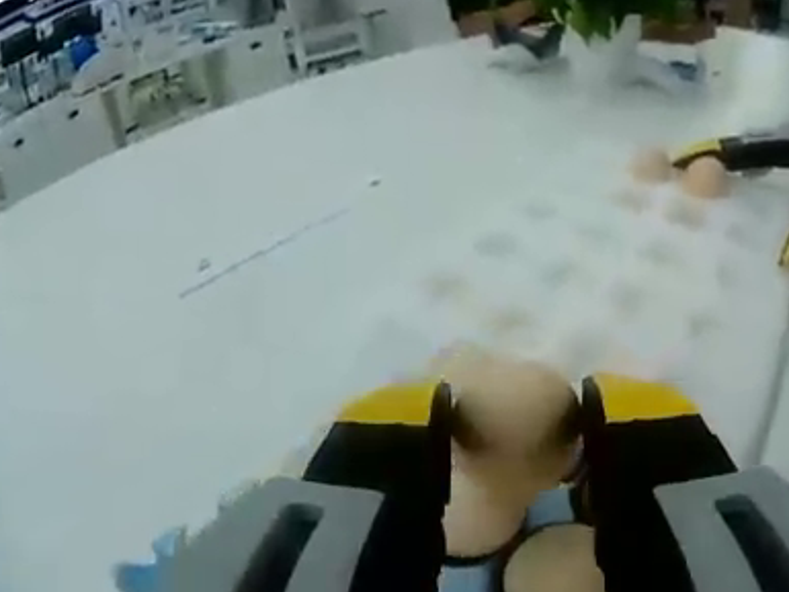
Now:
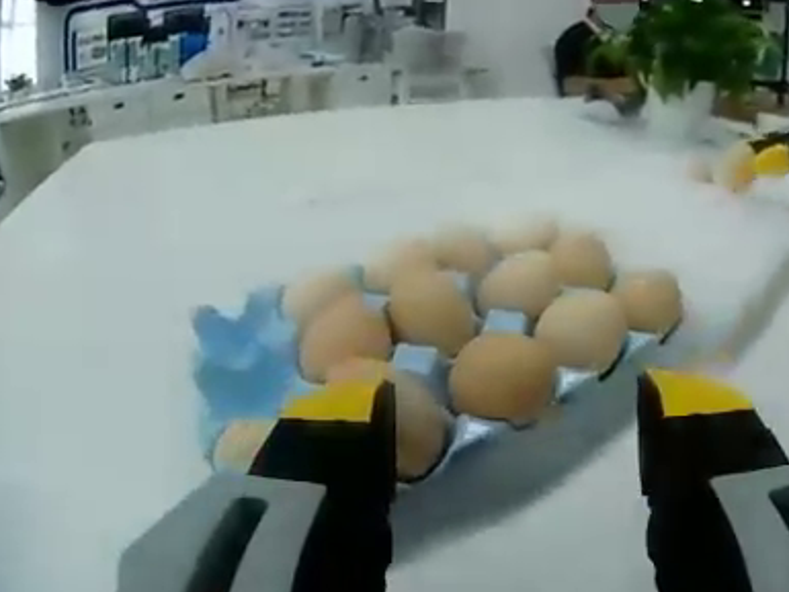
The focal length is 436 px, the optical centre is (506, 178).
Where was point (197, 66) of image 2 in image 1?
[88, 75]
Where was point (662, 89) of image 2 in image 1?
[584, 27]
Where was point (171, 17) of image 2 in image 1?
[61, 24]
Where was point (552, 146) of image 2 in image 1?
[463, 121]
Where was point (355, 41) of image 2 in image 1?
[244, 8]
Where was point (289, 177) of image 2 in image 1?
[166, 244]
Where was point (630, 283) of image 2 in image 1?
hidden
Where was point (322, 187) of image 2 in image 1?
[200, 257]
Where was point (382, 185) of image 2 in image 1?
[266, 238]
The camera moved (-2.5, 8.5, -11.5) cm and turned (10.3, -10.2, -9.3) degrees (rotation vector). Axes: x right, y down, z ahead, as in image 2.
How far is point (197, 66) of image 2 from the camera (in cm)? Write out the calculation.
Match in image 1: (88, 75)
Lens distortion: too large to triangulate
Depth by eye ≈ 207.2 cm
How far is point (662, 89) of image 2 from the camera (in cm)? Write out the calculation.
Match in image 1: (584, 27)
Lens distortion: too large to triangulate
Depth by eye ≈ 81.3 cm
